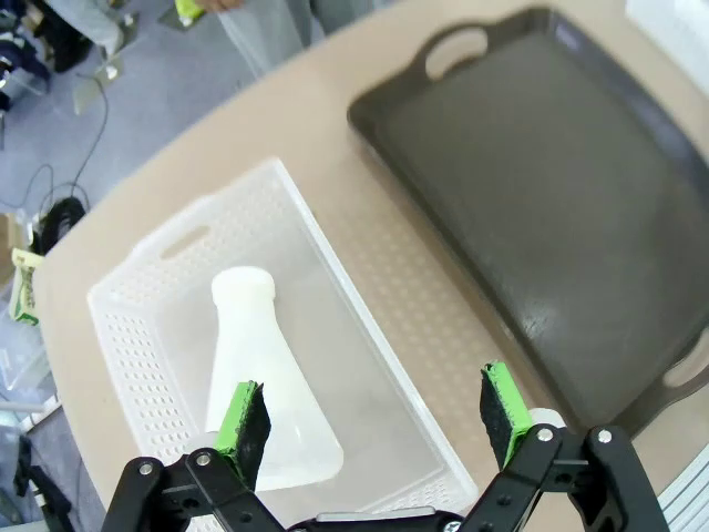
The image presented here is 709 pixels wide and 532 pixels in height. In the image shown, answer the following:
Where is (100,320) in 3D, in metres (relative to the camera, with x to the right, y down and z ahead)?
(-0.222, 0.043, 0.301)

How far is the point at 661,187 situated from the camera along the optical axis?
30.9 cm

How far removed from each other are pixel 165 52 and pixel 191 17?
0.244m

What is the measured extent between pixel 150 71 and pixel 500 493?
2.253 metres

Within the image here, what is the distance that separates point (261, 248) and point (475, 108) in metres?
0.249

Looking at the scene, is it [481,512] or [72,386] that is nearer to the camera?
[481,512]

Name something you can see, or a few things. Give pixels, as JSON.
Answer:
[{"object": "flask", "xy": [271, 378]}]

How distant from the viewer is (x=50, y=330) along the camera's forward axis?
1.303ft

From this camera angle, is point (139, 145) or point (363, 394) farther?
point (139, 145)

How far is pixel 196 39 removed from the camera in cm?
169.8

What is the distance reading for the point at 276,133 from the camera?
0.399 metres

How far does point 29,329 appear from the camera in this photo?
1360 mm

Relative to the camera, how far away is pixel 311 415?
26.9 centimetres

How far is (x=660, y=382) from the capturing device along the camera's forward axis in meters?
0.267

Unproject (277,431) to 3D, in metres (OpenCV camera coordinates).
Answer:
(-0.051, 0.106, 0.248)

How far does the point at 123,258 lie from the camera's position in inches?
15.71

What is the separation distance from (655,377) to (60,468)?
77.31 inches
